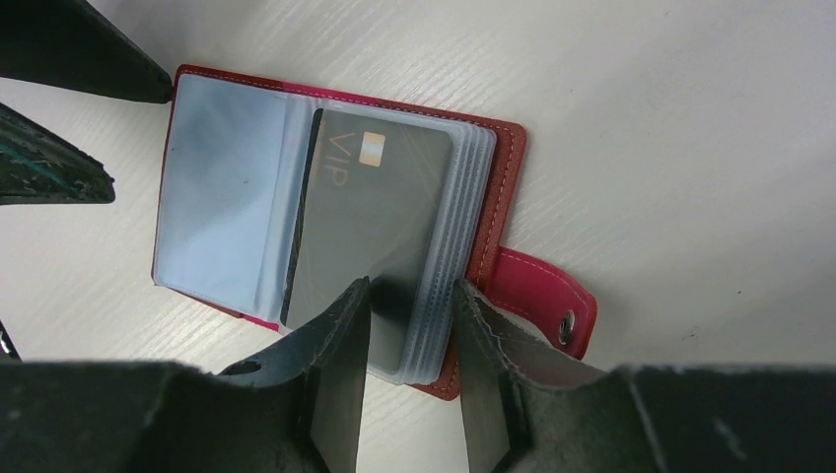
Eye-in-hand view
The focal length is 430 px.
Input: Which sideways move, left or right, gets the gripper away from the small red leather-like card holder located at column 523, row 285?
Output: left
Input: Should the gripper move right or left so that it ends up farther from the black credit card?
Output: right
